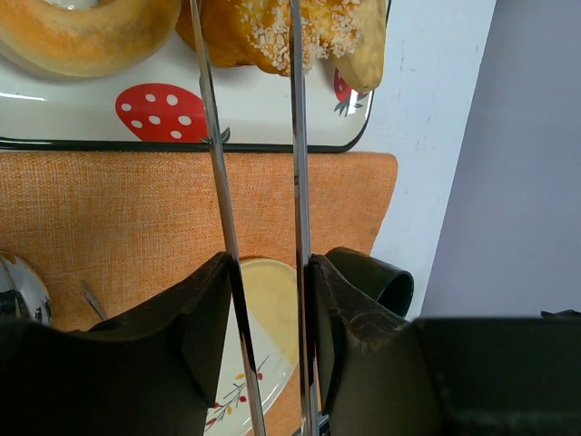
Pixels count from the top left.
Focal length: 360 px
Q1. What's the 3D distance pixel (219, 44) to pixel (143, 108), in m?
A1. 0.062 m.

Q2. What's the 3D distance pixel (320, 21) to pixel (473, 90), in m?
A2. 0.520 m.

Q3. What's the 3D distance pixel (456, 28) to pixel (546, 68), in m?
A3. 0.219 m.

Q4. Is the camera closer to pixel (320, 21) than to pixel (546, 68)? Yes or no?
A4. Yes.

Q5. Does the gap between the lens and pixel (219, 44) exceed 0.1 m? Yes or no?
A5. Yes.

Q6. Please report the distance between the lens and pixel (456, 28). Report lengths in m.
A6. 0.498 m.

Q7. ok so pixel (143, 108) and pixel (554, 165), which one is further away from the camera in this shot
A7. Pixel (554, 165).

